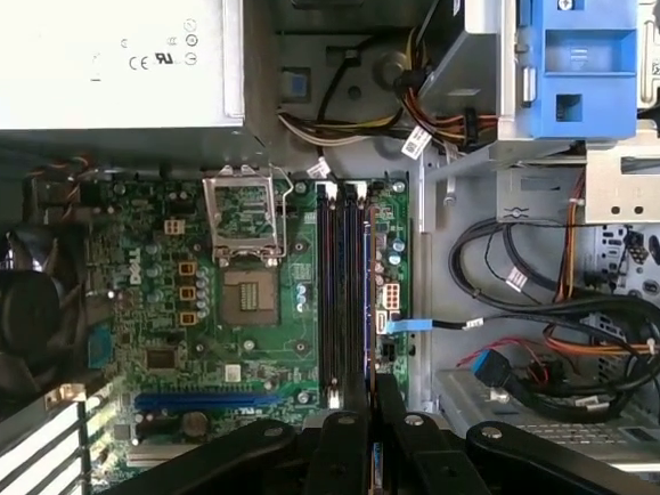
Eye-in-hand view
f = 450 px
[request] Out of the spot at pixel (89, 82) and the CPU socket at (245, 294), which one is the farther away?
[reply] CPU socket at (245, 294)
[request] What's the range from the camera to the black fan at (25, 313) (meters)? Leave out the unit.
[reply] 0.232
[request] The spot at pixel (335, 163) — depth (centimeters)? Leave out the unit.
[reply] 33.4
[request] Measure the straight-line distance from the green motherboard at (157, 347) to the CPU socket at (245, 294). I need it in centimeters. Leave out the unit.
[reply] 7.6
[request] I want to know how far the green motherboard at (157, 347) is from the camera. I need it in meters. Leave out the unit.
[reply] 0.334
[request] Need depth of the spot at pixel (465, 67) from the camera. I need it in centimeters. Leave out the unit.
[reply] 22.4
